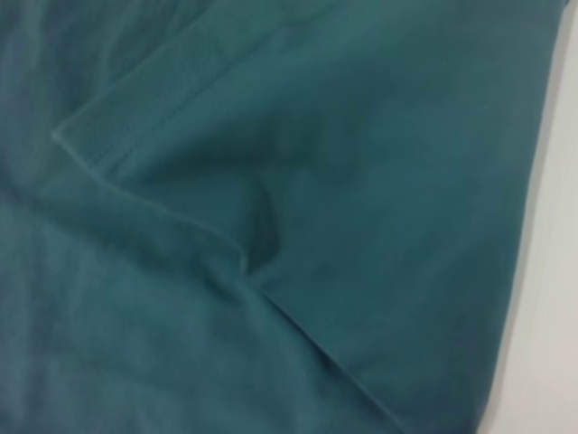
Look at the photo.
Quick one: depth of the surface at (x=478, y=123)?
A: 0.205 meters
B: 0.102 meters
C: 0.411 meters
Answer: A
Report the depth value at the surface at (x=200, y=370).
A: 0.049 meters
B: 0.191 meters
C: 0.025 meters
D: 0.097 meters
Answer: B
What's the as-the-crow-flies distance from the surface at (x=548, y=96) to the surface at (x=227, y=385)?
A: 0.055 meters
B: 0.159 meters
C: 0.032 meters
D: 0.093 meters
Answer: B
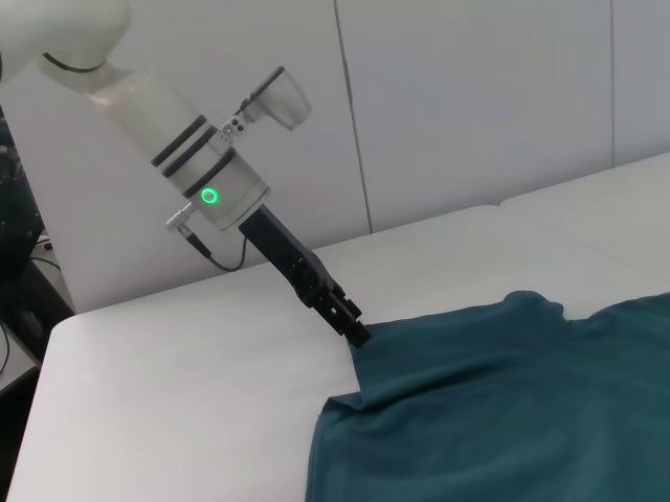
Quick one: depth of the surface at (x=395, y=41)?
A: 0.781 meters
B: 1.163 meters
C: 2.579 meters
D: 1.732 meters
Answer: A
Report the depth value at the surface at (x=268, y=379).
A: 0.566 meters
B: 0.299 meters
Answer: A
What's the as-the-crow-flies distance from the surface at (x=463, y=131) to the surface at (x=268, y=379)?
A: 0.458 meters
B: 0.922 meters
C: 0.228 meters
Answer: A
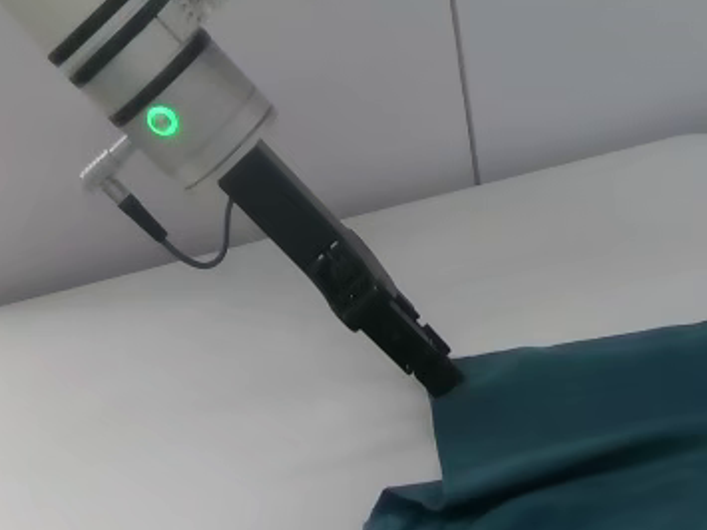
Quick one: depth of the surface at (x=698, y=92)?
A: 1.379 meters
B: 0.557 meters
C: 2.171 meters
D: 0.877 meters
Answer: D
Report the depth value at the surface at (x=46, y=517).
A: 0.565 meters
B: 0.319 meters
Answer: A
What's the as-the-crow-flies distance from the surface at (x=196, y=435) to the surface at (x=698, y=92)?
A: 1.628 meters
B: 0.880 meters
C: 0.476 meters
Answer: C
